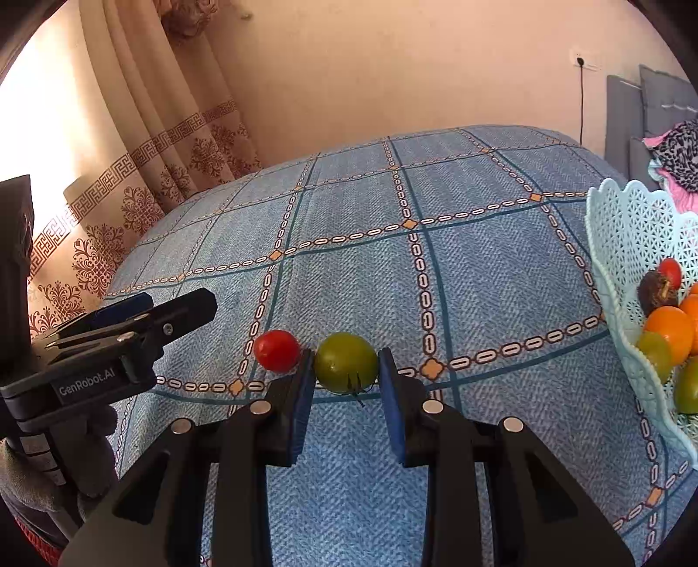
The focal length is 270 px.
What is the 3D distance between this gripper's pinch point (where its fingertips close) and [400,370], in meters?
0.036

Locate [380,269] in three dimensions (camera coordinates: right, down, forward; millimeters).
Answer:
(26, -14, 201)

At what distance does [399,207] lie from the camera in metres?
0.242

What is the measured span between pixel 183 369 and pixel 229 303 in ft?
0.237

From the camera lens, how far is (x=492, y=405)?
114 mm

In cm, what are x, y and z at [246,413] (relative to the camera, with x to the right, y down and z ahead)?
(-3.1, 3.8, 7.2)

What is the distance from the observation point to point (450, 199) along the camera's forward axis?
0.761 ft

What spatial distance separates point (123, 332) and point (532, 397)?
0.630ft

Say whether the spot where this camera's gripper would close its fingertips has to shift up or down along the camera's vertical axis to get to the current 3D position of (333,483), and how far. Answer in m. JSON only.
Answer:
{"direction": "down", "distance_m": 0.064}

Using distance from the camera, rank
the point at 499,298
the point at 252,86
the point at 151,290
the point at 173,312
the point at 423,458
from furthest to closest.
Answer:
the point at 252,86, the point at 151,290, the point at 499,298, the point at 173,312, the point at 423,458

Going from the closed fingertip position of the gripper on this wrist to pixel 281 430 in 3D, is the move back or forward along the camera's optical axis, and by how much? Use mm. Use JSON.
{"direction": "back", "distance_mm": 59}

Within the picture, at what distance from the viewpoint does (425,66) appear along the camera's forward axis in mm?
717

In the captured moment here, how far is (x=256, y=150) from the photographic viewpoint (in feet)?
3.316

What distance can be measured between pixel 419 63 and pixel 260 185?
84.9 centimetres

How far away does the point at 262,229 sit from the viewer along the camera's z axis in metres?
0.287

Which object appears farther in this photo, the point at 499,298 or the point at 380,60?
the point at 380,60

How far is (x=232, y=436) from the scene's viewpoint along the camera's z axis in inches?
2.41

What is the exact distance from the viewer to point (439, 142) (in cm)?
34.0

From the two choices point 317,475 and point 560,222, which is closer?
point 317,475

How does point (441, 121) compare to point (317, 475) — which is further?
point (441, 121)

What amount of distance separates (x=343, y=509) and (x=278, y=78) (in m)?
1.173

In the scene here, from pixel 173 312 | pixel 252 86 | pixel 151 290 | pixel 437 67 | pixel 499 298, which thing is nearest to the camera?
pixel 173 312

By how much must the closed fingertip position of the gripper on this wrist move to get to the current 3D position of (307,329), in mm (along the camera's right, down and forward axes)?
(-28, -8, 54)

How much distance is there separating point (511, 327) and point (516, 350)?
0.015 metres

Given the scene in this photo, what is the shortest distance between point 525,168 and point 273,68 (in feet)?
3.284

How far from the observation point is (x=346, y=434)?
12.8 centimetres

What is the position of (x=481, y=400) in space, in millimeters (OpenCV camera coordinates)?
(70, 58, 118)
